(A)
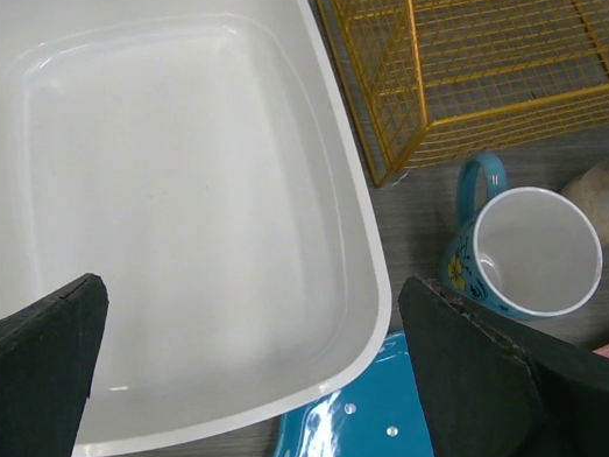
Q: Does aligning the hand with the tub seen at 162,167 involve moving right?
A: no
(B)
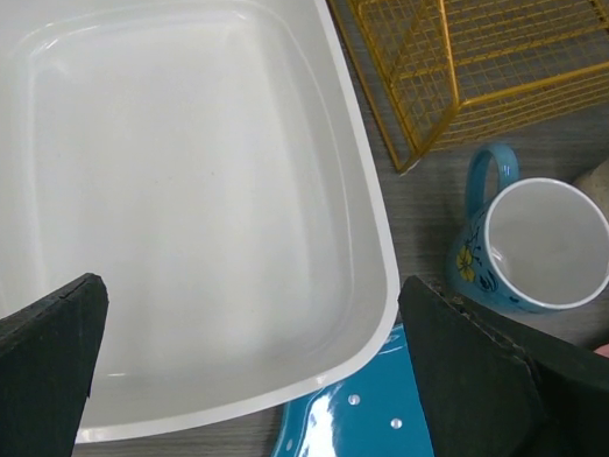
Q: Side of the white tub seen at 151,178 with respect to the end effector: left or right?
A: left
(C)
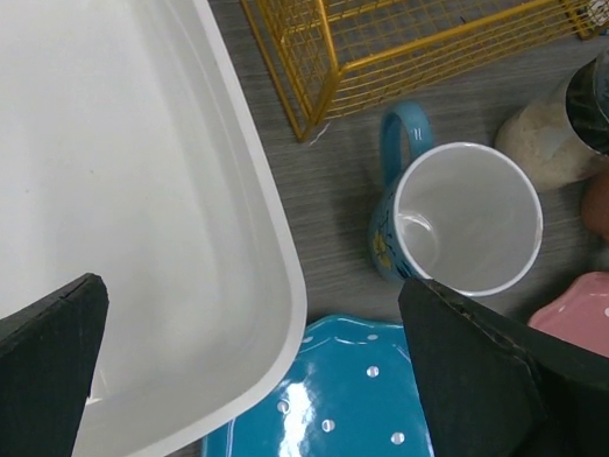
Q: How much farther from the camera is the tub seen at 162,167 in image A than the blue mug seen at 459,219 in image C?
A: 93 mm
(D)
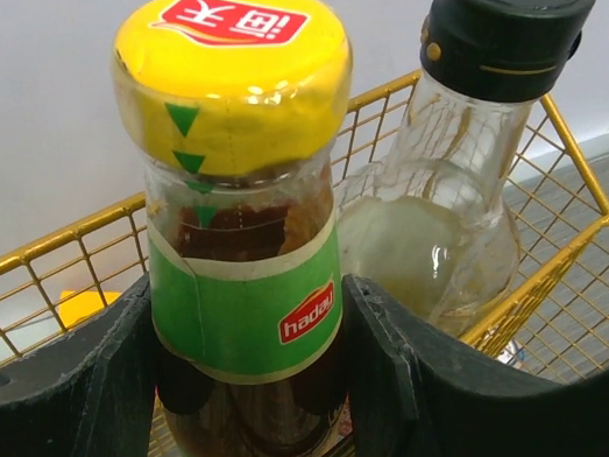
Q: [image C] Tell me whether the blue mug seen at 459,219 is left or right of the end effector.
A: right
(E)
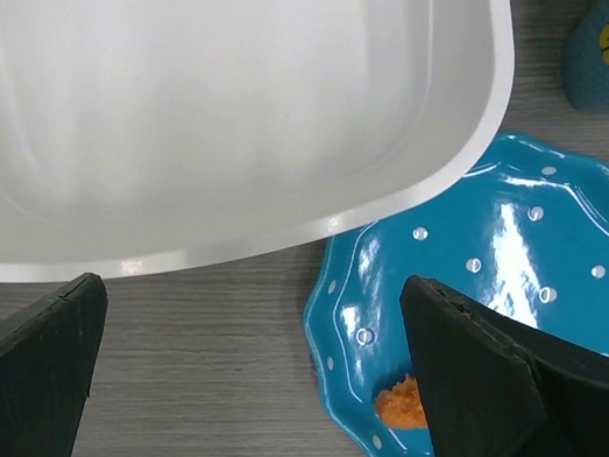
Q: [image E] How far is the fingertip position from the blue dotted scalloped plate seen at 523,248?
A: 188 mm
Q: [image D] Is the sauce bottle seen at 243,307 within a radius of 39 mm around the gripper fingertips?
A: no
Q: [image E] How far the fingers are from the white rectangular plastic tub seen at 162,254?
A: 68 mm
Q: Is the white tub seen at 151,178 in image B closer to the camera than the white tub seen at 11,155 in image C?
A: no
